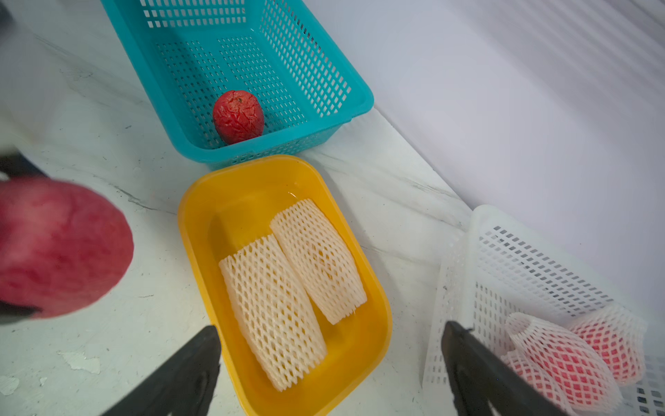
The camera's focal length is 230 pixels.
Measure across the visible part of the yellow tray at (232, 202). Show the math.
Physical size ~ 16.7 cm
Edges: (208, 314), (366, 259)
Apparent size = sqrt((366 - 208)**2 + (314 - 259)**2) = 167 px
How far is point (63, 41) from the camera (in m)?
0.337
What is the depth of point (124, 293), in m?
0.242
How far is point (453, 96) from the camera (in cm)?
40.9
